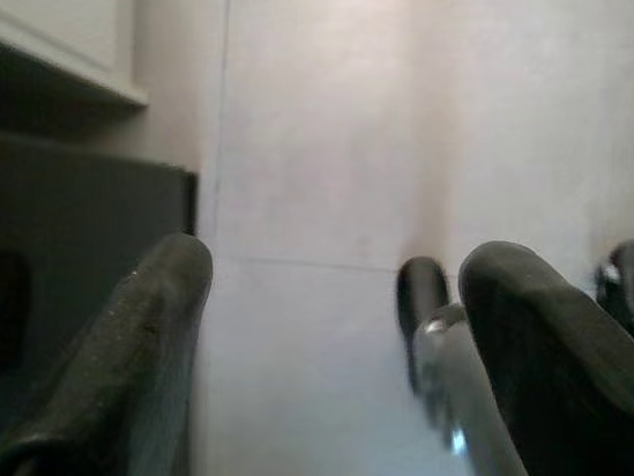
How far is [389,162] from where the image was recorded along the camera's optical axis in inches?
25.37

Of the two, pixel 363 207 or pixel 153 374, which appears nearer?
pixel 153 374

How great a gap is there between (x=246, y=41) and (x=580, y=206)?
50.4cm

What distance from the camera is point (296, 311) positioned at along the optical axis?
66.7cm

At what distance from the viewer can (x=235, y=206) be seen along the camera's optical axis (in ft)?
2.196

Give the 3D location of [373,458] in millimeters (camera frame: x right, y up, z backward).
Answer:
(79, -309, -662)

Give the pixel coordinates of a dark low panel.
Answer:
(60, 260)

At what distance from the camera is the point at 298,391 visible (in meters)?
0.671

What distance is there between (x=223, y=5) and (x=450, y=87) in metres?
0.337

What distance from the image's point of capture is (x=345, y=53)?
0.643m

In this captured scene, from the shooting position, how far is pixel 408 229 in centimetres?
64.7

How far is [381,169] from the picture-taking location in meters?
0.646

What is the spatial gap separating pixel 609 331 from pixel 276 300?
2.016ft

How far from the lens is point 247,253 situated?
67.1 centimetres

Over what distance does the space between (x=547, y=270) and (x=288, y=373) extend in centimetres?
62.0

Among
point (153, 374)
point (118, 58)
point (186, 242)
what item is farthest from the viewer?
point (118, 58)

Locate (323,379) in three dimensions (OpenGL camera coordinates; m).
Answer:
(0.009, -0.200, -0.666)
